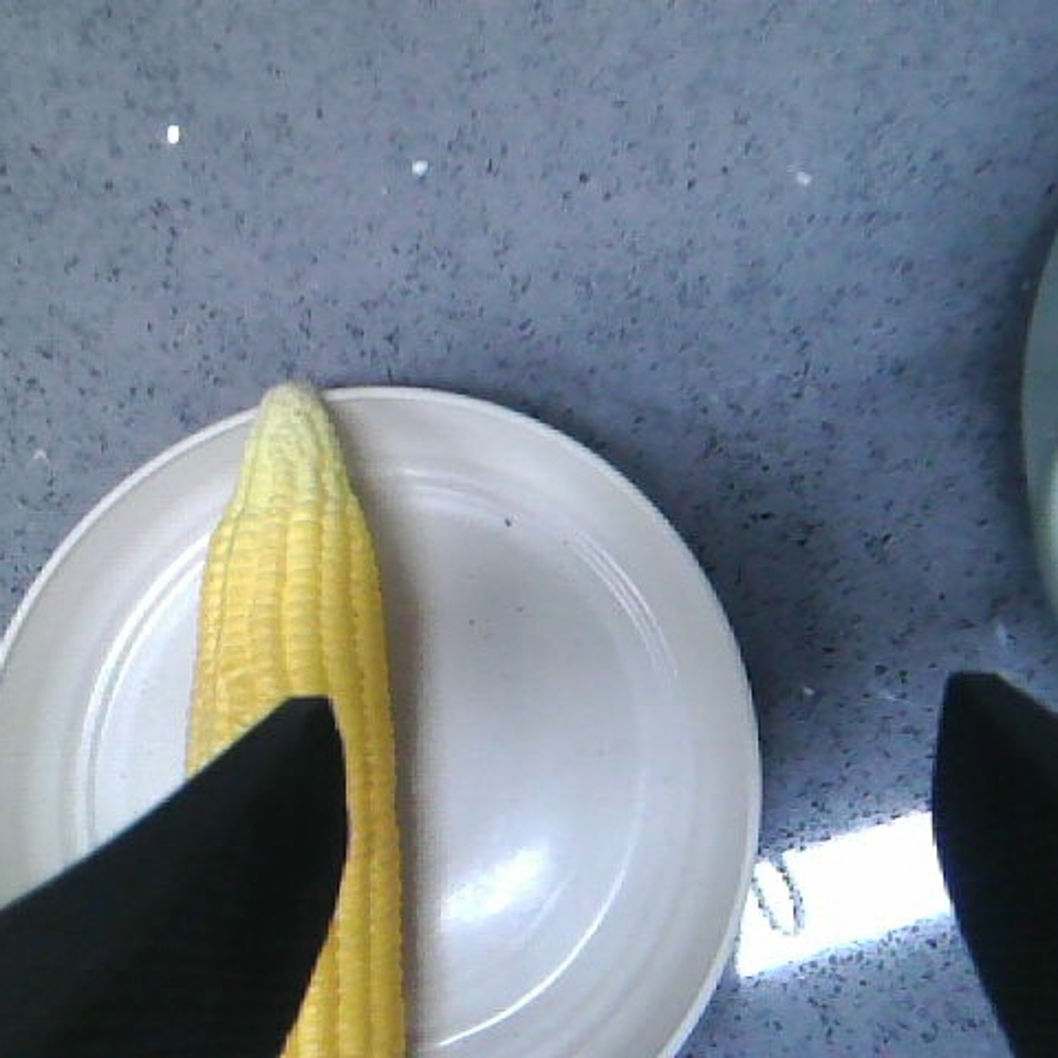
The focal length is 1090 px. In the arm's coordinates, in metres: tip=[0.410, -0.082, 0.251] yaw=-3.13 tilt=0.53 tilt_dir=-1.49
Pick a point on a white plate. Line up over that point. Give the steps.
White plate: pixel (583, 792)
Going straight down, the gripper lands at: (649, 692)
Gap right in the image ≈ -0.017 m
Gap up in the image ≈ -0.026 m
Image right, in the arm's axes = (cos(yaw), sin(yaw)) = (cos(-3.13), sin(-3.13)) = (-1.000, -0.012)
Image up, in the arm's axes = (-sin(yaw), cos(yaw)) = (0.012, -1.000)
Move = gap right × image right + gap up × image up = -0.017 × (-1.000, -0.012) + (-0.026) × (0.012, -1.000) = (0.017, 0.026) m
New position = tip + move = (0.410, -0.082) + (0.017, 0.026) = (0.427, -0.056) m
Length of the move = √(0.017² + 0.026²) = 0.031 m
Lined up already (within 0.02 m)? 0.031 ≥ 0.02, so no
